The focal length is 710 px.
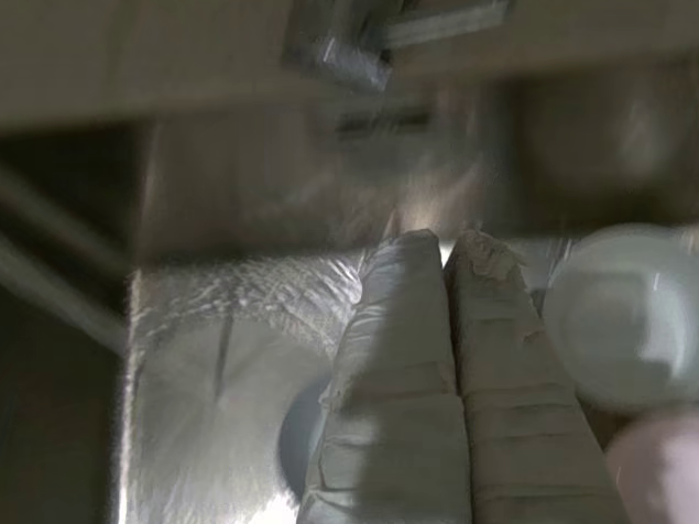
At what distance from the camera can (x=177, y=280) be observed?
56.4 cm

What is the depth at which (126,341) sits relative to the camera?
0.557m

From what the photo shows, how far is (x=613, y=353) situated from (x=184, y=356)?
31.9 cm

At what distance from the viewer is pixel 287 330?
0.541 m

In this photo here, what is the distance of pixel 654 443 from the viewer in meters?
0.444

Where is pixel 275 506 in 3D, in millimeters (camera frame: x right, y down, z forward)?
(-52, 175, 499)

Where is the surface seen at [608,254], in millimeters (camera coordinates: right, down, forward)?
(182, -5, 493)

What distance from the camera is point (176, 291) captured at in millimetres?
563

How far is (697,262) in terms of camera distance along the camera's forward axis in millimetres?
470

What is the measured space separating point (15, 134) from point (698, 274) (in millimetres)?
431

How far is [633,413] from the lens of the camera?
1.563 ft

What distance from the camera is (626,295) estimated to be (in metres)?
0.496

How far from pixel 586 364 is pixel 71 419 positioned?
1.186 feet

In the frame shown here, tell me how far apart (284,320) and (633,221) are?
0.266 meters

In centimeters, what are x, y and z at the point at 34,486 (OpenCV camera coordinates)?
(-20.0, 14.3, 44.9)

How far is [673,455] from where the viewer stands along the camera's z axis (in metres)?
0.440
